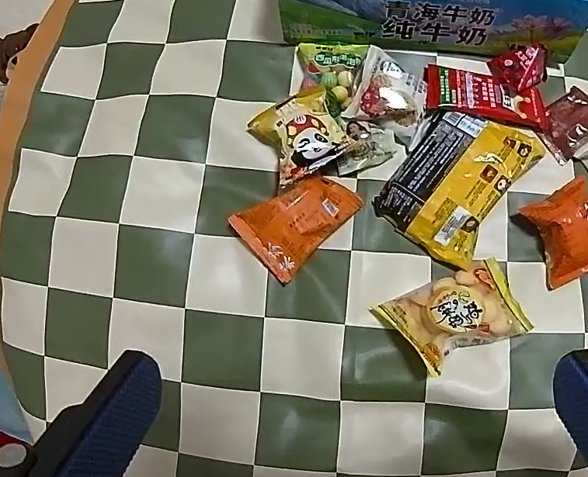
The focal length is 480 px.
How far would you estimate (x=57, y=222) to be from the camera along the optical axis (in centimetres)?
45.1

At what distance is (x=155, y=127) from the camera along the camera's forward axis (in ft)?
1.508

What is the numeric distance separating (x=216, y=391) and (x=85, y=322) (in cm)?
14.3

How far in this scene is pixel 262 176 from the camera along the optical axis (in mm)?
443

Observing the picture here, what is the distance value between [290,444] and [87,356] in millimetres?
207

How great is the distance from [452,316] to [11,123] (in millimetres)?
523

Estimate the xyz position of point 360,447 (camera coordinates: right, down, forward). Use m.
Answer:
(0.054, 0.183, 0.387)

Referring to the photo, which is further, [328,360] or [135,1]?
[135,1]

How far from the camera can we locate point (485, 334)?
384 mm

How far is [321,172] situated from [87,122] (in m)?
0.260

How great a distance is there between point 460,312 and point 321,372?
13.1cm

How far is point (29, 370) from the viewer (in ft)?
1.387

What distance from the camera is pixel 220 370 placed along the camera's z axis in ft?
1.363

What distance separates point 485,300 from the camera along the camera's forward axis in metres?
0.393

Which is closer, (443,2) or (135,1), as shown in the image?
(443,2)

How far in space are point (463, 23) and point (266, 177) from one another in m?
0.243

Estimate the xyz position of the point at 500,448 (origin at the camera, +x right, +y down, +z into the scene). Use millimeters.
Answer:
(177, 191, 368)

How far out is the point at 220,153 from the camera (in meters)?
0.450

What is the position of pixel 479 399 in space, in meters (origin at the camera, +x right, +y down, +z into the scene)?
(0.158, 0.144, 0.379)

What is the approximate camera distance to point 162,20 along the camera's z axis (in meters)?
0.499
